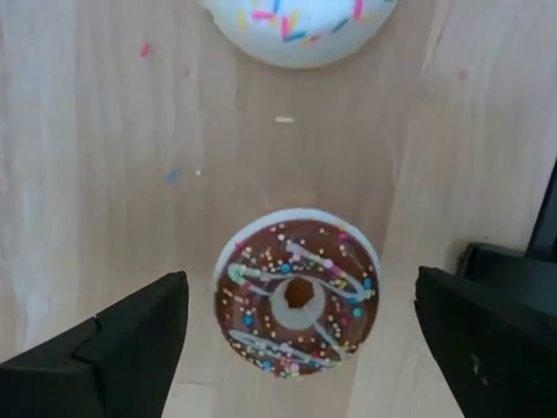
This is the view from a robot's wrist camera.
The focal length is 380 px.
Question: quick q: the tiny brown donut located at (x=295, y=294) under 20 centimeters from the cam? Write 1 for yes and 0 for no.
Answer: 1

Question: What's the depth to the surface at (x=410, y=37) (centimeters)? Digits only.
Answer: 10.3

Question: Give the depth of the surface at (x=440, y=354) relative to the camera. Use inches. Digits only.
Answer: 3.7

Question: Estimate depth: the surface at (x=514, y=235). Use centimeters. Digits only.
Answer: 11.7

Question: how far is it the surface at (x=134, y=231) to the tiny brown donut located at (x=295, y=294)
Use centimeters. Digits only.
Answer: 5.3

